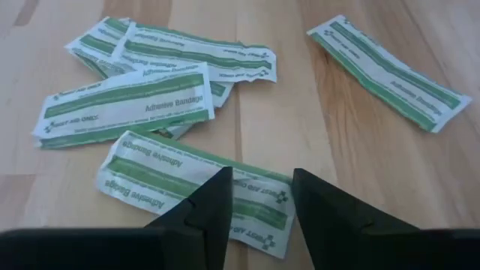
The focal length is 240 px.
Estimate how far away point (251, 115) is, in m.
0.125
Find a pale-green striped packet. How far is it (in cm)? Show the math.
Location: (429, 103)
Edge pixels: (314, 28), (452, 117)
Apparent size = sqrt((452 - 314)^2 + (117 - 28)^2) = 164 px
Actual size: about 9.0 cm
Depth = focal length * actual size / apparent size = 240 * 9.0 / 164 = 13.2 cm
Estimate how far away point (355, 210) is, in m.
0.067
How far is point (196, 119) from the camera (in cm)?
11.6
